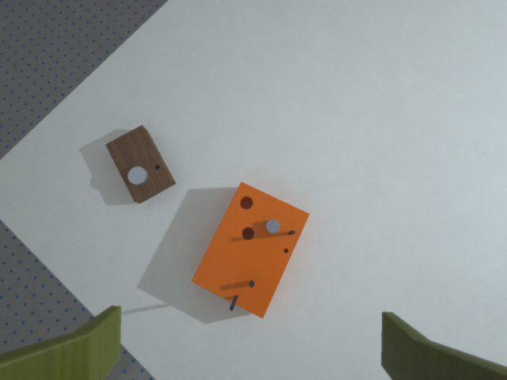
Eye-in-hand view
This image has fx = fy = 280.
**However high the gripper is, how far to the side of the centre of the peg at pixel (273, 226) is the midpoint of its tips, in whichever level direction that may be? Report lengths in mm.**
about 62 millimetres

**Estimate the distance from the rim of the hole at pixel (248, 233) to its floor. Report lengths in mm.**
about 28 millimetres

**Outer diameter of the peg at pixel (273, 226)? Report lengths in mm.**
about 19 millimetres

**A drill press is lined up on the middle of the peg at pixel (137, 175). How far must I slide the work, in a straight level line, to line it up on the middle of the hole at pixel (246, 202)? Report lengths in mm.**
about 168 millimetres

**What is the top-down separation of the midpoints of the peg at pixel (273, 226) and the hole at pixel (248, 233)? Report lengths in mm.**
about 36 millimetres

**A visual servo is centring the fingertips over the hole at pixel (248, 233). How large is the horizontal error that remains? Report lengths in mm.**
about 49 millimetres

